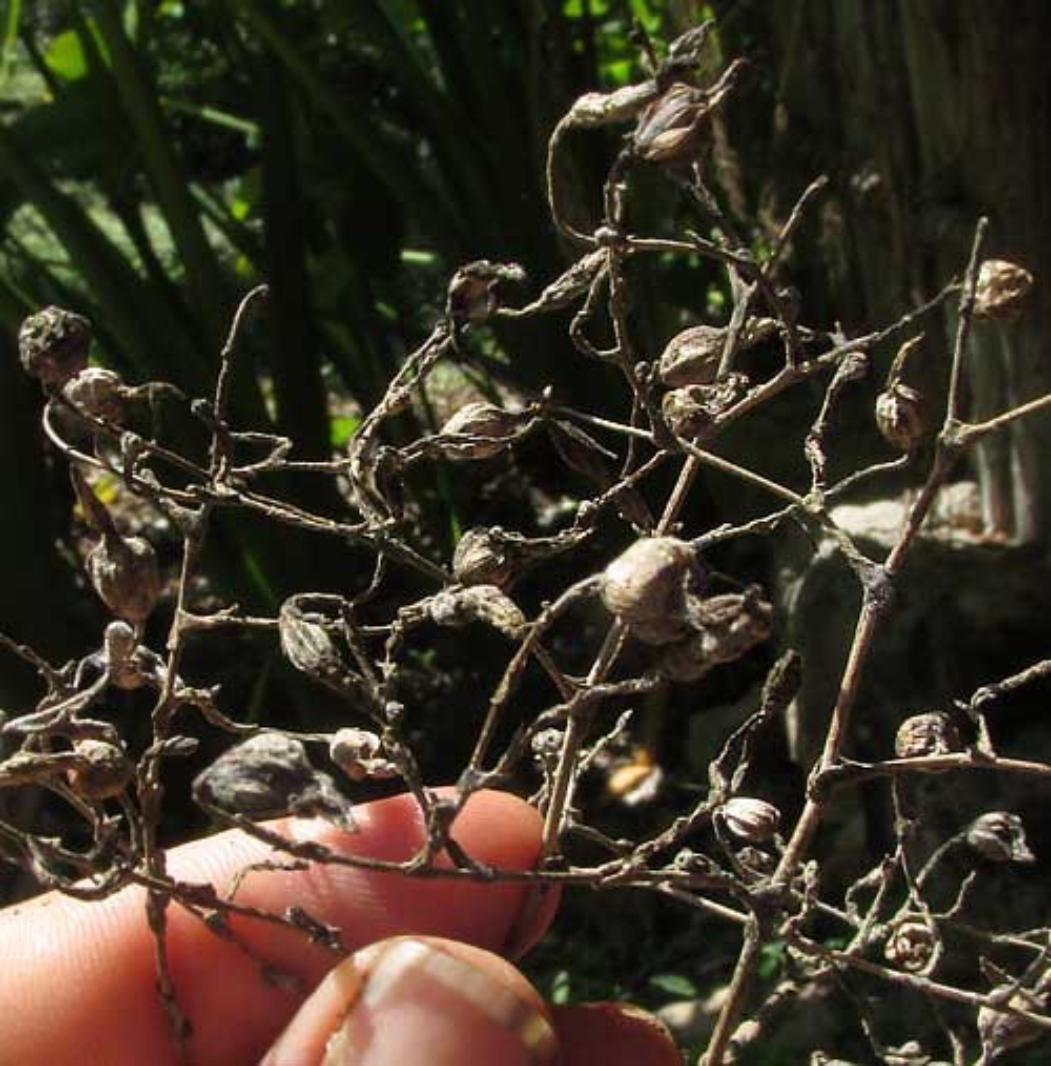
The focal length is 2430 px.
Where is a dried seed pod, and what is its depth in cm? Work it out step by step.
Position in the image: (270, 783)
Opposite edges: (202, 770), (349, 802)
Apparent span = sqrt((349 - 202)^2 + (802 - 770)^2) = 150 px
Physical span: about 1.0 cm
Distance from the camera = focal length * physical span / apparent span = 2430 * 1.0 / 150 = 16.2 cm
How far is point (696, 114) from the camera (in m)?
0.17
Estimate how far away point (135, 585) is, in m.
0.18
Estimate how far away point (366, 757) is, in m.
0.19
